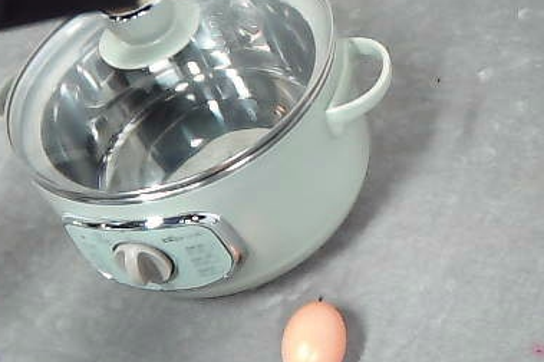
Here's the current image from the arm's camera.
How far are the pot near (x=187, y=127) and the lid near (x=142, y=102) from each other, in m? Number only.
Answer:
0.040
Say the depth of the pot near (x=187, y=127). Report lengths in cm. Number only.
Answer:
53.4
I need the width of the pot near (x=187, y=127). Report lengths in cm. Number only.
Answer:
21.7
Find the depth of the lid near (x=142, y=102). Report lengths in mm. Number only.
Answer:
512
